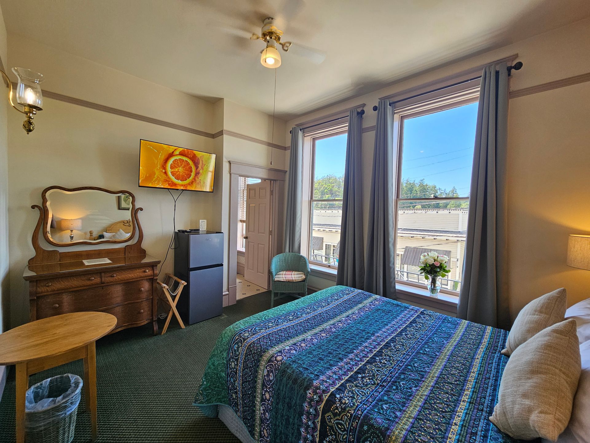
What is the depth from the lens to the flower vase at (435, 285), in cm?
274.0
